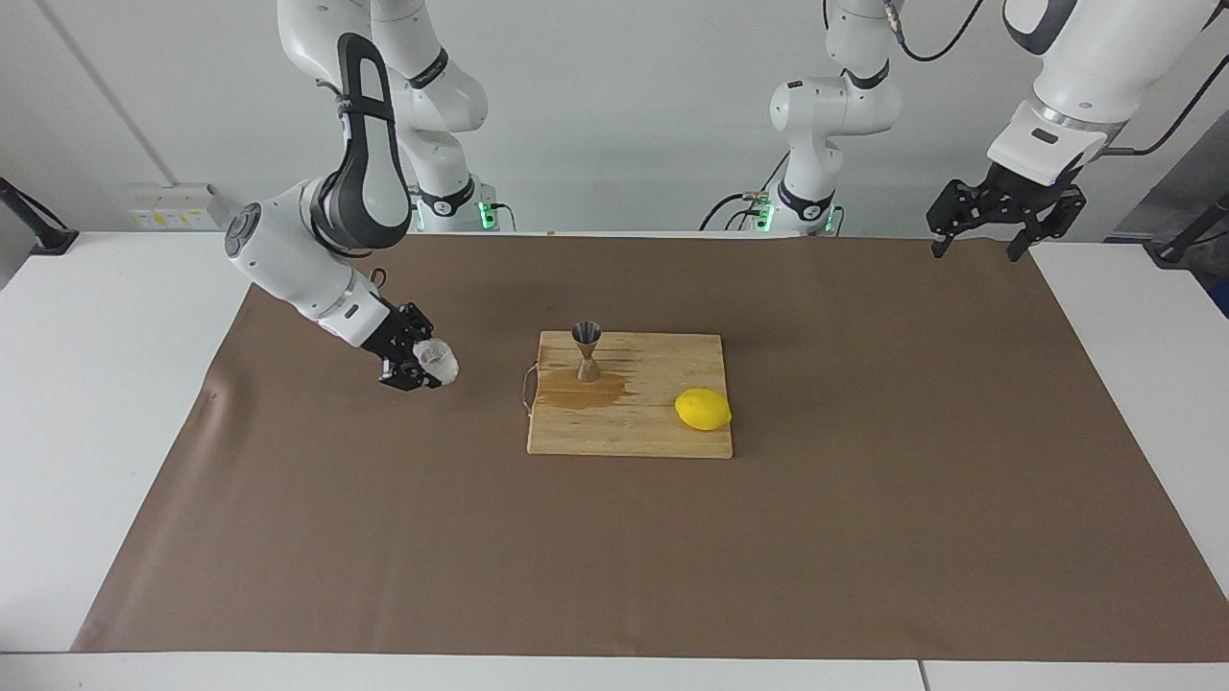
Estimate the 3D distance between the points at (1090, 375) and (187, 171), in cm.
239.9
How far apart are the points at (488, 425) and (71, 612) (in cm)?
60.7
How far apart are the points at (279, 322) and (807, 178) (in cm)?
109.1
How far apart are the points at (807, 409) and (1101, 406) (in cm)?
51.7
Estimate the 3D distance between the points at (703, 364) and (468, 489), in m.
0.448
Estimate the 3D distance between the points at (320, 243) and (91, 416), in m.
0.603
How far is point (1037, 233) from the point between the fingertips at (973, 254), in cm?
6.9
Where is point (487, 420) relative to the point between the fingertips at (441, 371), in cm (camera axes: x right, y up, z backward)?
6.5, -8.4, -4.2
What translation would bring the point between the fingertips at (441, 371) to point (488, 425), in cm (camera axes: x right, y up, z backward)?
6.8, -9.2, -3.8
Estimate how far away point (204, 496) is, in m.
0.901
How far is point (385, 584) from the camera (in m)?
0.831
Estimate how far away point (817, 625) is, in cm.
80.6
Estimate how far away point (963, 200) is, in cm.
64.8
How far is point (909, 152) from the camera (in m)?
1.832
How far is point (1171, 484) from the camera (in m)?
0.943
